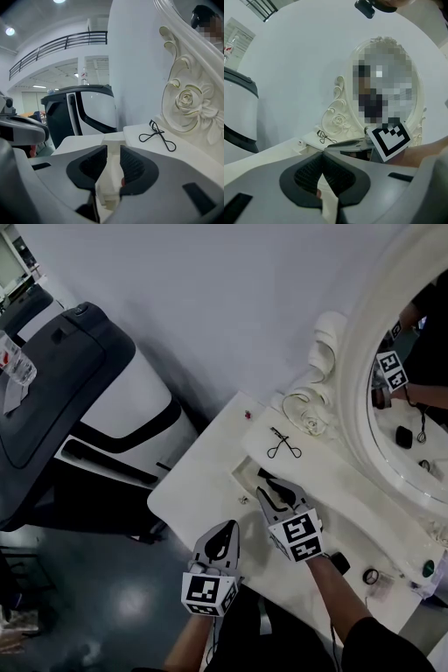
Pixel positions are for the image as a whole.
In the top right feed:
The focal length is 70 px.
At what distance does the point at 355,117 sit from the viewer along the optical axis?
1.192 feet

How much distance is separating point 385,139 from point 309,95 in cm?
41.1

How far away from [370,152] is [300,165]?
0.132m

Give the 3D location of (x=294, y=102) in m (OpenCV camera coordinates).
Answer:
(-0.261, -0.061, 0.424)

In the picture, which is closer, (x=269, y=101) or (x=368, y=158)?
(x=368, y=158)

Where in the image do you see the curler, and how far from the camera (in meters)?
[323,136], 0.321 meters

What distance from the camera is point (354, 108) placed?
0.366 meters

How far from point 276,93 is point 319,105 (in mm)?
367

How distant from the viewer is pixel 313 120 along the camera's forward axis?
1.350ft

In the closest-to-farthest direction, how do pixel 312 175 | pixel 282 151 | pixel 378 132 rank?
1. pixel 312 175
2. pixel 378 132
3. pixel 282 151

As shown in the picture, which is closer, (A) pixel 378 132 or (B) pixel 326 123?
(A) pixel 378 132

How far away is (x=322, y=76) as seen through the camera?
40.8cm

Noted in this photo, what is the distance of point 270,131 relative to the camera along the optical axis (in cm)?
43.3

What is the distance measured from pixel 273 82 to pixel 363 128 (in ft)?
2.304

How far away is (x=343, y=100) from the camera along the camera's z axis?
1.231ft

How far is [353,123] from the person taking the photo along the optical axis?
1.227 ft

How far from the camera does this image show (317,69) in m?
0.412

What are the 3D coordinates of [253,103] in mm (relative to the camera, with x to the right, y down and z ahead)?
(-430, -54, 250)
